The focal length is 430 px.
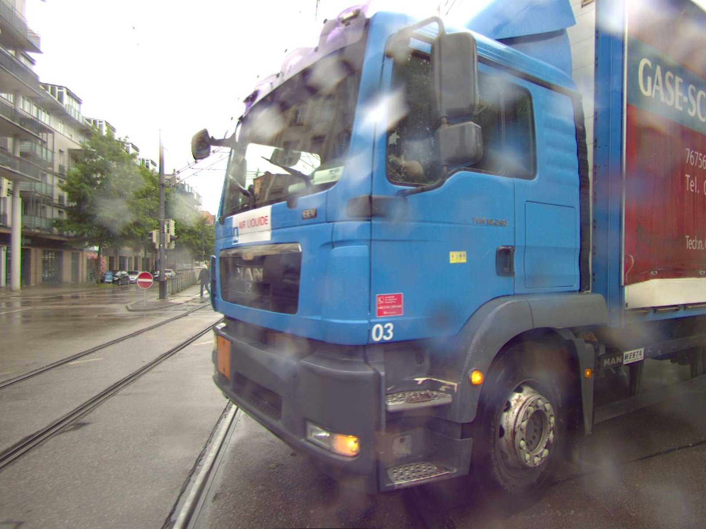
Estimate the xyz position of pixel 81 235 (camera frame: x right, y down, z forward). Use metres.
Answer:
(-23.60, -2.43, 36.56)

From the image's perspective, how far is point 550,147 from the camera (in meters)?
3.07

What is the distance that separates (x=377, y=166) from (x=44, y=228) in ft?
135

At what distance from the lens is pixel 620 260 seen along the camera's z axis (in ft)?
10.9

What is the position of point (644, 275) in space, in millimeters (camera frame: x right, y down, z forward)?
(2309, 86, 3581)

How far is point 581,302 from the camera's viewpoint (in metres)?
3.31

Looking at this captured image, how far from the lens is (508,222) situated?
2.76 m

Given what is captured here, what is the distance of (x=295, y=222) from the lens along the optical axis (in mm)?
2505

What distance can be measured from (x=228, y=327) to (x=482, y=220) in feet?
7.08

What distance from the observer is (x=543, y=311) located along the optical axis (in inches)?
112

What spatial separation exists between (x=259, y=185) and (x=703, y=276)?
427 cm

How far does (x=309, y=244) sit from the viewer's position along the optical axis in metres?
2.37

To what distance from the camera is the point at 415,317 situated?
230 centimetres

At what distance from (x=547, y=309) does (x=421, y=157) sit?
4.20ft

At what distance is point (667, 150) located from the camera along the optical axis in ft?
12.3

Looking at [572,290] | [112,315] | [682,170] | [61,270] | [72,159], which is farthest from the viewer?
[72,159]

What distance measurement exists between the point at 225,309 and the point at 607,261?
3.07 meters

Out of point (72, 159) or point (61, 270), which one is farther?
point (72, 159)

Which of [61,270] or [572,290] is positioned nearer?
[572,290]

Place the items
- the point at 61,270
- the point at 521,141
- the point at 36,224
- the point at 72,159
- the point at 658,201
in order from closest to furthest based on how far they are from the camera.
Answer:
the point at 521,141
the point at 658,201
the point at 36,224
the point at 61,270
the point at 72,159

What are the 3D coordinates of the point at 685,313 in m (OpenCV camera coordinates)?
(2.99, 0.42, 4.09)

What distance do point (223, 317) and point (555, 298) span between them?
2.50 metres

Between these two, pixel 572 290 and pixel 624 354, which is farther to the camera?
pixel 624 354
